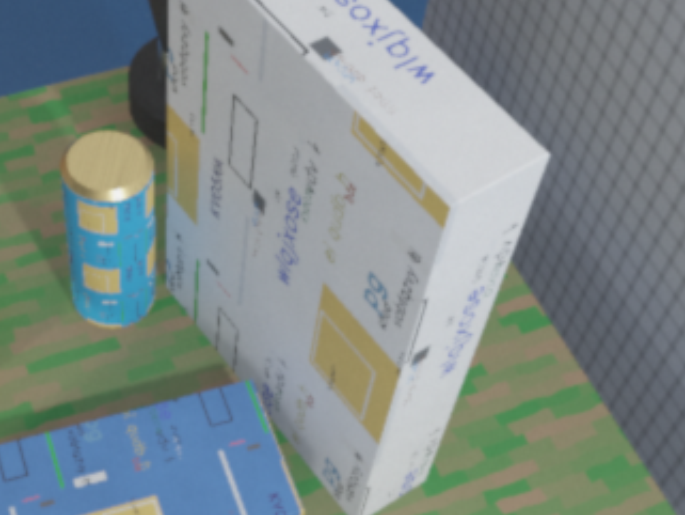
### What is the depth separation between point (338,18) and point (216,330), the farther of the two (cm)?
21.8 centimeters

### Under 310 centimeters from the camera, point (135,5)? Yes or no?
yes

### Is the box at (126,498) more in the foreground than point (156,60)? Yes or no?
yes

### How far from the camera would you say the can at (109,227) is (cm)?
70.6 centimeters

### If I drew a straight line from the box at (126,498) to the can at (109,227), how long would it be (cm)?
15.4 centimeters

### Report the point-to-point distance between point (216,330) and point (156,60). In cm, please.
22.7 centimeters

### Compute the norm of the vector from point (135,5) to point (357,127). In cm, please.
188.5 centimeters

